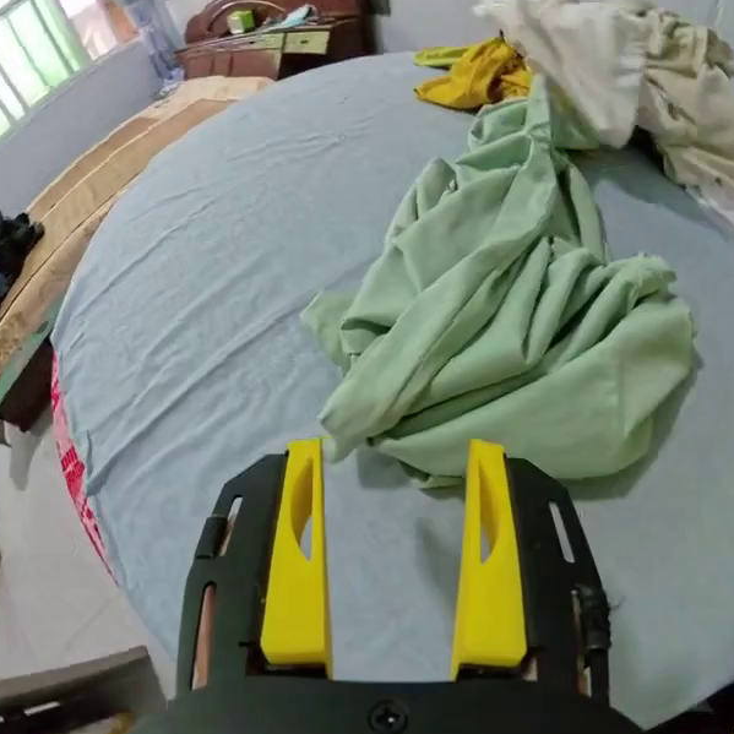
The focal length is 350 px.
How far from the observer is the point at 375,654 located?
0.174 metres

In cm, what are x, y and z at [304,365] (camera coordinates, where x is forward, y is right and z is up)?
(28.8, -5.2, 0.2)

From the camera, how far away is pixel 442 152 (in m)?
0.427

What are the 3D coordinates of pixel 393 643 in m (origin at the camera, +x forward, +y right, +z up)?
(0.176, 0.016, -0.178)

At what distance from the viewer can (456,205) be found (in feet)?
0.972

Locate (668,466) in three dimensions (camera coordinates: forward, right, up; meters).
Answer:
(0.203, 0.241, -0.065)

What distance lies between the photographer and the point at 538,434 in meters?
0.190

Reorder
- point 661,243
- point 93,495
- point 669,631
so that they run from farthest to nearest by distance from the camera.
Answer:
point 661,243 > point 93,495 > point 669,631

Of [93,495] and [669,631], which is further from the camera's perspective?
[93,495]

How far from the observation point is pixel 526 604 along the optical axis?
57mm

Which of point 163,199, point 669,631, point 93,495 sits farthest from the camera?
point 163,199

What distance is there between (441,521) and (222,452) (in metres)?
0.179

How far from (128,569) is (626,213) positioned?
65.7 centimetres

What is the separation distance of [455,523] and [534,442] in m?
0.077

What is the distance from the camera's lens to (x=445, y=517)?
21.4 centimetres

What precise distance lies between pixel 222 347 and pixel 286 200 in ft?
0.710

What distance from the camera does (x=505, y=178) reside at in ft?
1.051

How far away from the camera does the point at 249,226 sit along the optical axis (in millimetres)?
397

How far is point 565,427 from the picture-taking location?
0.186 m

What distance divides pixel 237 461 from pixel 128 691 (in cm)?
148.5

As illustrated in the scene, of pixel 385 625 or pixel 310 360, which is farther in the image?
pixel 310 360

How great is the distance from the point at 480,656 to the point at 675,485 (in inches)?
10.55

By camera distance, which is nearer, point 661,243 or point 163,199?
point 661,243
